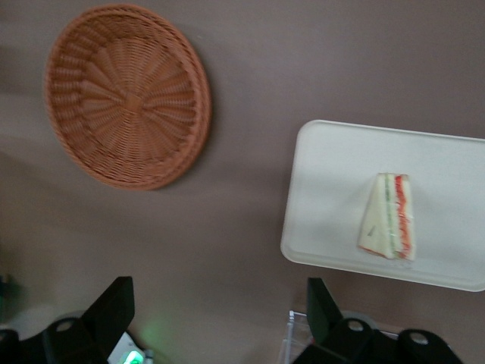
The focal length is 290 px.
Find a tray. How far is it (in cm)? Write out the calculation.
Pixel: (339, 155)
Edge pixels: (381, 276), (399, 130)
Size in the image = √((399 − 381)² + (276 − 130)²) = 147 px
Physical size ≈ 26.8 cm
Depth = focal length × physical size / size in the image = 290 × 26.8 / 147 = 52.9 cm
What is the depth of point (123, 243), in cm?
61.6
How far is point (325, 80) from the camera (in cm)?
47.7
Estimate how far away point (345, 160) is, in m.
0.505
